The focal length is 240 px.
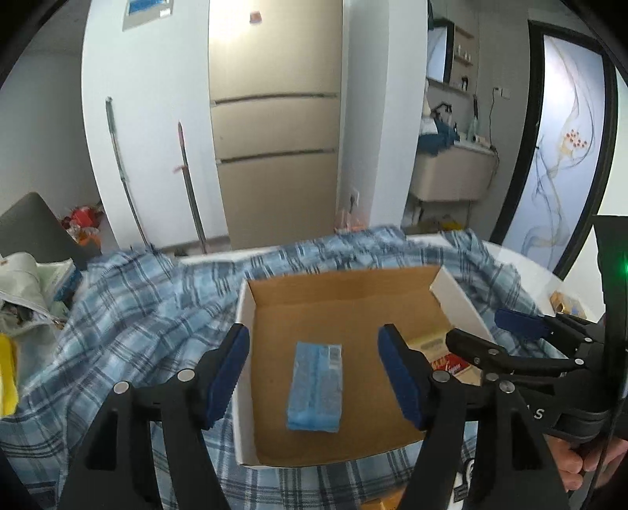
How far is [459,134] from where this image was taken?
59.57 inches

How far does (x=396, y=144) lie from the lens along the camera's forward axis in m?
1.09

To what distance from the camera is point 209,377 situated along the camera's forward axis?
0.230 feet

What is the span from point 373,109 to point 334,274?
45.95 inches

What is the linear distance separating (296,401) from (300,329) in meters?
0.09

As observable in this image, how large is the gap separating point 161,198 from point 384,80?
146.5 centimetres

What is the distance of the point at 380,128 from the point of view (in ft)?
3.40

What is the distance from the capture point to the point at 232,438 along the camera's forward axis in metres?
0.16

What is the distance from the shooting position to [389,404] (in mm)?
183

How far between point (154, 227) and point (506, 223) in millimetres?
2700

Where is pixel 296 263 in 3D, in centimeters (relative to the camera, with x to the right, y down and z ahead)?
(-2.2, -0.2, 31.6)

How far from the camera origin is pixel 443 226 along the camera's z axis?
195.9cm

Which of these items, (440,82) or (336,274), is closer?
(336,274)

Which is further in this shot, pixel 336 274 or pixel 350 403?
pixel 336 274

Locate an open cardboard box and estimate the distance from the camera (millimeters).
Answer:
(242, 314), 214 millimeters

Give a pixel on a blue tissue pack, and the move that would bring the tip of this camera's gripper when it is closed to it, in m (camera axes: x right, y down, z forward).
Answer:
(316, 387), offset (0.002, 0.063, 0.046)

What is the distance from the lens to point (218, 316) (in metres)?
0.26

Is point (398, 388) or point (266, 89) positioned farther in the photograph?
point (266, 89)

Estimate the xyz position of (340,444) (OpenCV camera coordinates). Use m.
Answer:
(0.022, 0.145, 0.154)
